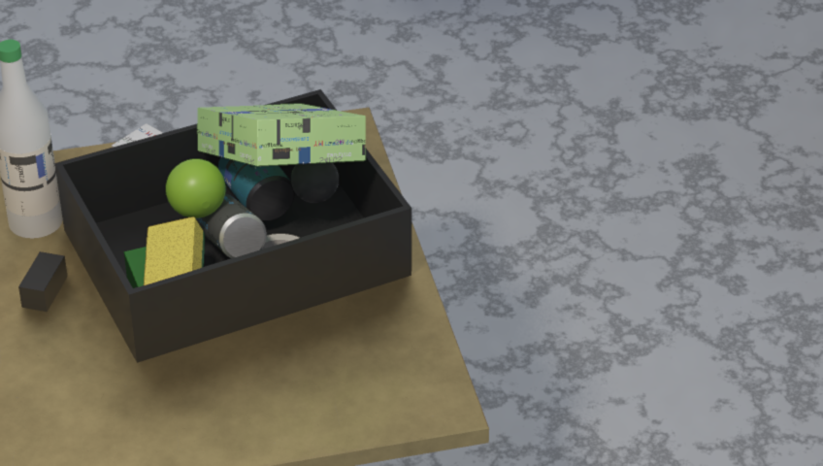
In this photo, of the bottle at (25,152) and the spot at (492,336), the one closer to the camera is the bottle at (25,152).
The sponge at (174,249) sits 2.62 metres from the camera.
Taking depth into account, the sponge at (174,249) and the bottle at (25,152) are 0.26 metres apart.
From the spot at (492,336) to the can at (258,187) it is 0.94 metres.
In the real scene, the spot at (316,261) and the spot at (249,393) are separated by 0.20 metres, point to point.
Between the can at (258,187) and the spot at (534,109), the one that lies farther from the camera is the spot at (534,109).
